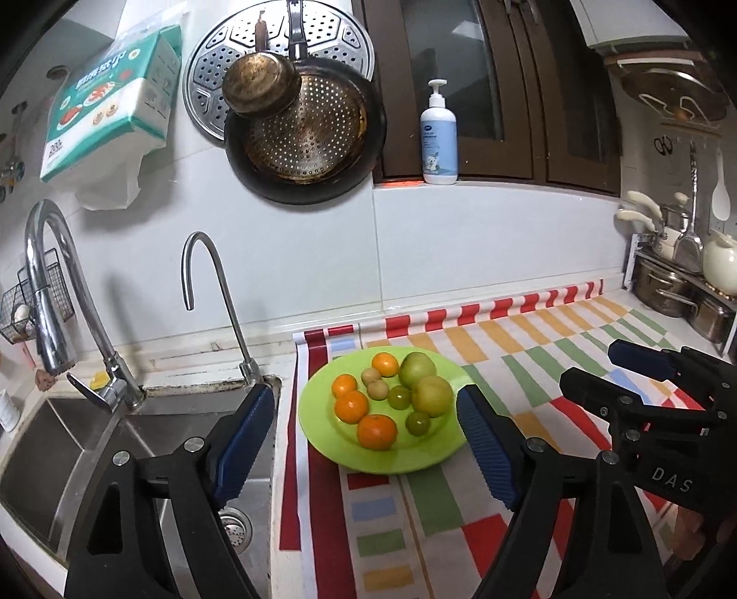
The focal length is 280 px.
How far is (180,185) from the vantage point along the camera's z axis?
335mm

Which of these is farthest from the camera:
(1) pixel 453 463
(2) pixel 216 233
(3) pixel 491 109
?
(3) pixel 491 109

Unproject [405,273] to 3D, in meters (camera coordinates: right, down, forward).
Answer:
(0.067, -0.066, 0.465)

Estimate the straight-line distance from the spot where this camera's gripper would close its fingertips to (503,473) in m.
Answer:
0.08

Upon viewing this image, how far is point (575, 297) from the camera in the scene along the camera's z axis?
1.715 feet

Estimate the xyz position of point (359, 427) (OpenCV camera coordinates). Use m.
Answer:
(-0.006, 0.117, 0.276)

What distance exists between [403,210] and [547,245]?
0.32 metres

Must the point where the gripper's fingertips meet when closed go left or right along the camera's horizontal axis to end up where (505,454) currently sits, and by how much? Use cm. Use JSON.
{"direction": "right", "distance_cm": 4.2}

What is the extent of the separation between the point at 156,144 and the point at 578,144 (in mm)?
851

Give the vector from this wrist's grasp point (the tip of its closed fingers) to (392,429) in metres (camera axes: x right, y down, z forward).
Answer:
(0.028, 0.083, 0.140)

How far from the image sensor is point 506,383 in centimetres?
34.9

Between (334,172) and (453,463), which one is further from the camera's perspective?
(334,172)

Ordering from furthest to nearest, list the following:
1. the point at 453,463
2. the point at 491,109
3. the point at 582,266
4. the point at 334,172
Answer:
the point at 582,266, the point at 491,109, the point at 334,172, the point at 453,463

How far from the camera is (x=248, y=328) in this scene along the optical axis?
18.08 inches

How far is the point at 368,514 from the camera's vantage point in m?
0.21

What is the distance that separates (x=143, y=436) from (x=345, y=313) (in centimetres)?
41.2

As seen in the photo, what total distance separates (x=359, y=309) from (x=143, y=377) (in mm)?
458

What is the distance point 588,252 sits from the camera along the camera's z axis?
20.04 inches

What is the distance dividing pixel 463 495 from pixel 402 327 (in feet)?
1.00

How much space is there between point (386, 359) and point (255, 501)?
247 mm

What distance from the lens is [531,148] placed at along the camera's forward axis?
1.492 feet

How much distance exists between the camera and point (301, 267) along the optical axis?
432mm

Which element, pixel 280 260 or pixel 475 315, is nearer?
pixel 280 260

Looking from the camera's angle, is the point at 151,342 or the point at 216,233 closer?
the point at 216,233

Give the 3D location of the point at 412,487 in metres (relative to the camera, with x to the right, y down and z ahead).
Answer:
(0.045, 0.169, 0.235)

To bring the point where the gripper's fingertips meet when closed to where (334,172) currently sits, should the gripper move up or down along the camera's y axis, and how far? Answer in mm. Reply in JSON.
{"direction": "up", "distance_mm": 221}

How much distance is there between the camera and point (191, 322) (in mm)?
439
